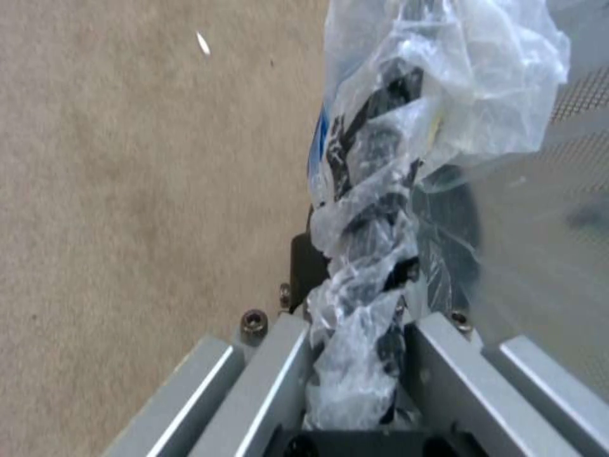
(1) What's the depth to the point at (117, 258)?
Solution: ~41.0 cm
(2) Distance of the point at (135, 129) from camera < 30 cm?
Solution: nope
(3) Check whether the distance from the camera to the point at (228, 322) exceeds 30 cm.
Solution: yep
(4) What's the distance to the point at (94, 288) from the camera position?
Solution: ~40.1 cm
